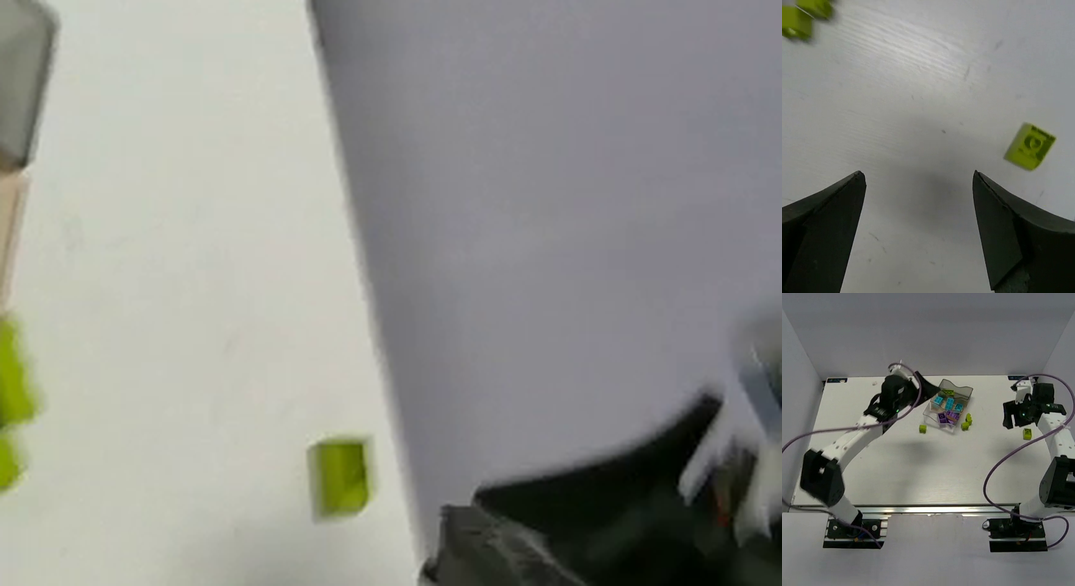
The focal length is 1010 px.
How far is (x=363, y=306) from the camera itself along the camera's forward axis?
2.382 ft

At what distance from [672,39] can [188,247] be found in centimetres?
34.7

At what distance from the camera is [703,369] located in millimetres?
689

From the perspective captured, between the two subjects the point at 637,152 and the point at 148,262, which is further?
the point at 637,152

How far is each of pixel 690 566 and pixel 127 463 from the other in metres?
0.27

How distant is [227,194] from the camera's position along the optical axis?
2.052 ft

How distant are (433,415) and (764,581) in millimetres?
406

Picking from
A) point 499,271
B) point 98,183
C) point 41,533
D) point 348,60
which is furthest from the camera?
point 348,60

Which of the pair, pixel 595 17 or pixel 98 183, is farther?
pixel 595 17

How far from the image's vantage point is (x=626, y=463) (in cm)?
46.7

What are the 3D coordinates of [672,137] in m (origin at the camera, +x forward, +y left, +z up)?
(0.703, -0.180, 0.099)

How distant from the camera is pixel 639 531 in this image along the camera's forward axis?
0.38m

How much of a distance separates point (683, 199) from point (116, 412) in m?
0.40

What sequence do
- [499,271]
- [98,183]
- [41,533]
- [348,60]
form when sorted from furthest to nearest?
[348,60], [499,271], [98,183], [41,533]

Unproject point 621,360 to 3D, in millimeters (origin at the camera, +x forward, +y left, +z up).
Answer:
(717, -155, -48)

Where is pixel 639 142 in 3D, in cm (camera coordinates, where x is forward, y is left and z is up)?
(71.3, -16.1, 9.7)

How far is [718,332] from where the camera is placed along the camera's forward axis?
68.5 centimetres

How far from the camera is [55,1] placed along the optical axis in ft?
1.76

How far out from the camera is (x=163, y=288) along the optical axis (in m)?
0.55

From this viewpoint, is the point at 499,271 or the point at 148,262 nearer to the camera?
the point at 148,262

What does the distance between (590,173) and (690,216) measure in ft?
0.24

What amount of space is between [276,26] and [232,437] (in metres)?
0.31

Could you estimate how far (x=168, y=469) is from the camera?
0.52 metres
